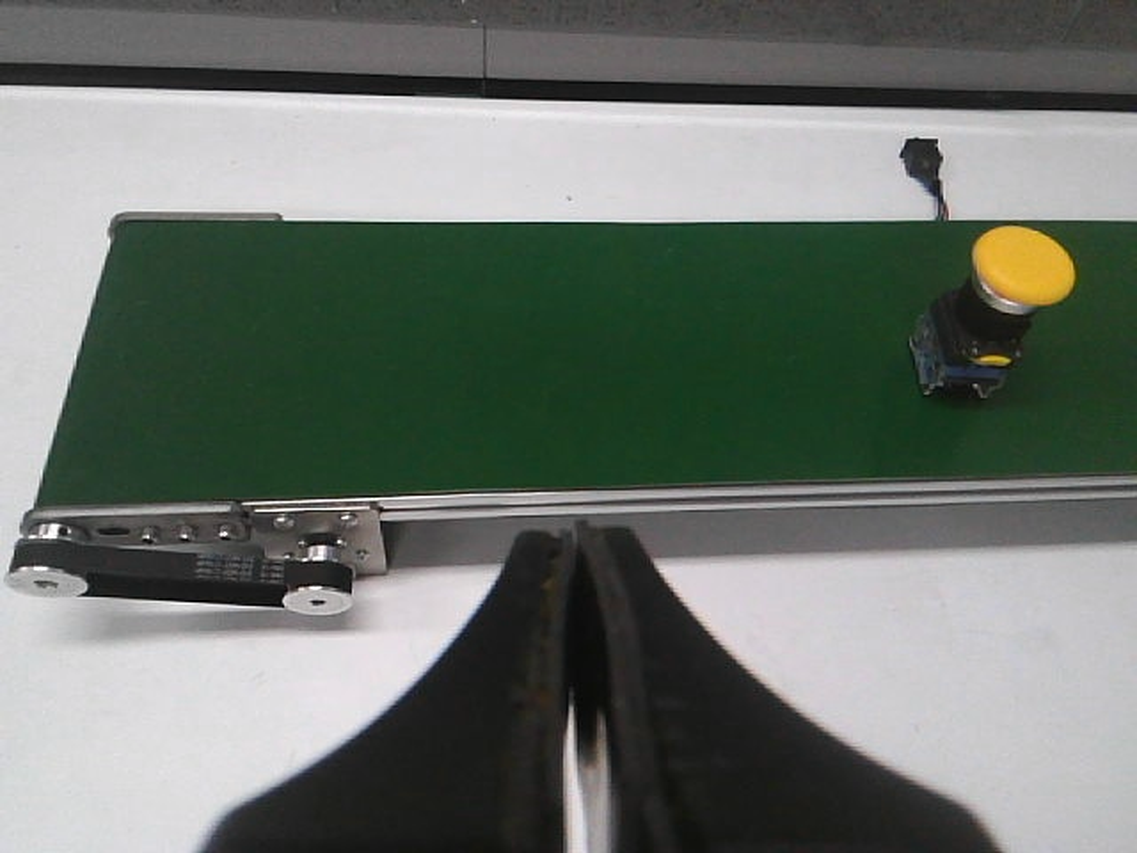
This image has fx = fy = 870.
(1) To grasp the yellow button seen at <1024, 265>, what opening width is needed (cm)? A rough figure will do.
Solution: 4 cm
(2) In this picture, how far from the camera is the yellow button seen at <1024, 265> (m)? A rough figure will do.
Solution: 0.34 m
